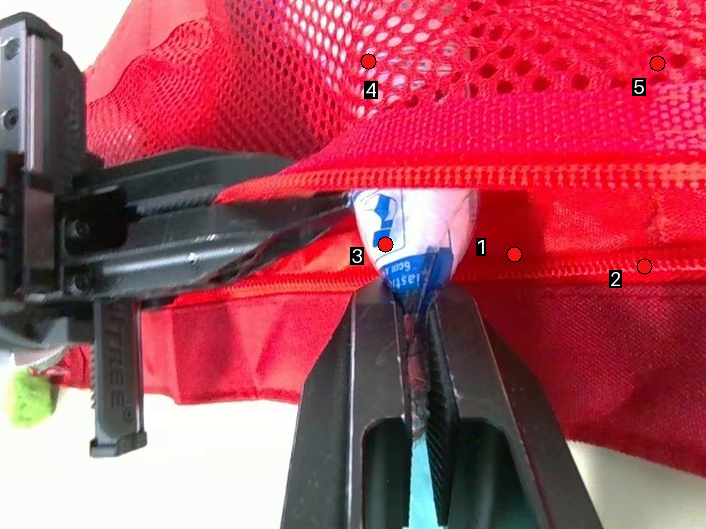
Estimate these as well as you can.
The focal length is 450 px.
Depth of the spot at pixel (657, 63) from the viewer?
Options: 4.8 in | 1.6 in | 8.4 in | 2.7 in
2.7 in
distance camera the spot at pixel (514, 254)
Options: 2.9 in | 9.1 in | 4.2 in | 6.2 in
4.2 in
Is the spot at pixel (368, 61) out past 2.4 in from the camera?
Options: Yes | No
Yes
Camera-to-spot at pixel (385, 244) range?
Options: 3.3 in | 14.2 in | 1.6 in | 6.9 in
3.3 in
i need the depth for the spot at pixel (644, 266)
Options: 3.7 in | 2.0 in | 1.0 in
3.7 in
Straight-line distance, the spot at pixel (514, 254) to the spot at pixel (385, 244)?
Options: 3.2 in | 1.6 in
1.6 in
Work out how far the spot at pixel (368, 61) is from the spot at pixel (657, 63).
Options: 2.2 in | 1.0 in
2.2 in
